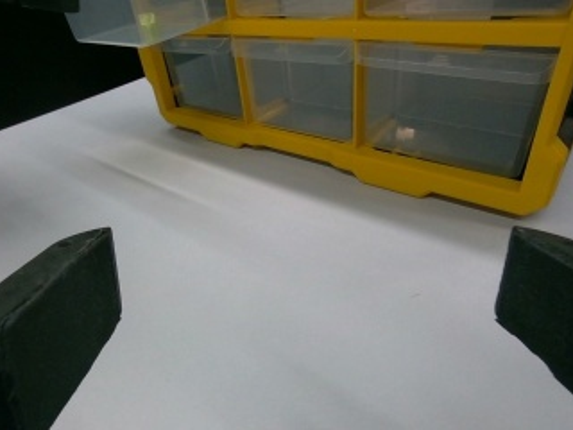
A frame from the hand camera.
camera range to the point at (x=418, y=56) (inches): 10
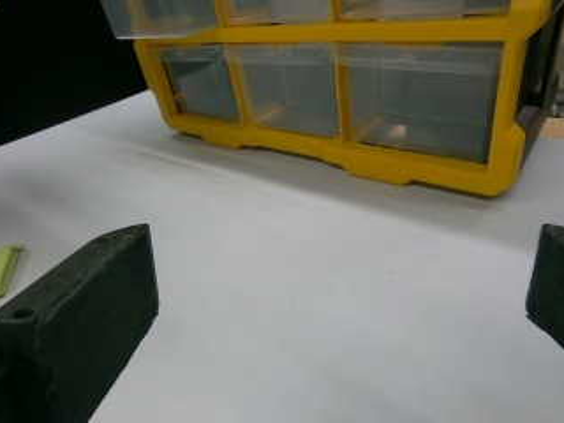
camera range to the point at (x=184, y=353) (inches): 8
